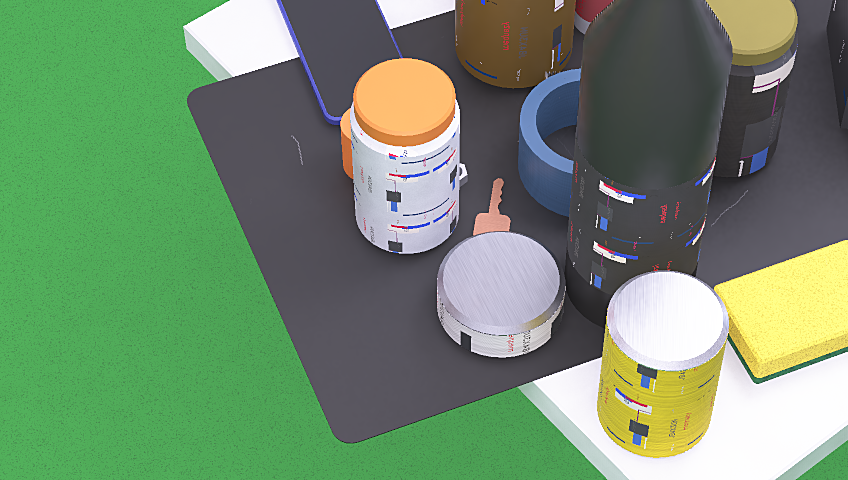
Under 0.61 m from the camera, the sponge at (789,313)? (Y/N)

N

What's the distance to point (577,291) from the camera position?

1.35 m

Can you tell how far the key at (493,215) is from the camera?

1.41 m

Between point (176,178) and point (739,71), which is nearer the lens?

Point (739,71)

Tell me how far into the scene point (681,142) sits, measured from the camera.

1.19 m

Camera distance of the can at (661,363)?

1.21 m

